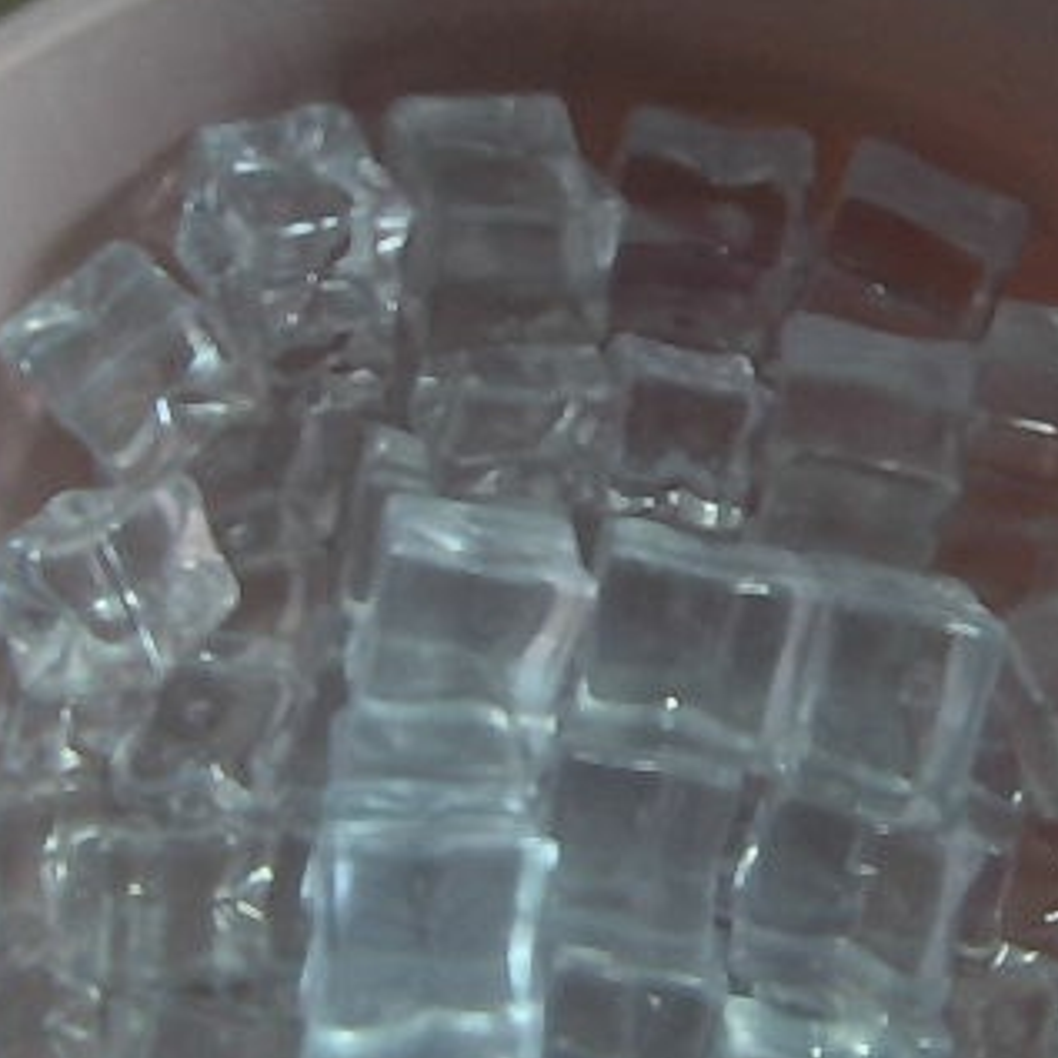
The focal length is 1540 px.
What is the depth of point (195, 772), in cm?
17.6
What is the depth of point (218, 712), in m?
0.175
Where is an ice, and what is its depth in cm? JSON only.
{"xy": [118, 348], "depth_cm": 16.8}
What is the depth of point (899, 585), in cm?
17.9
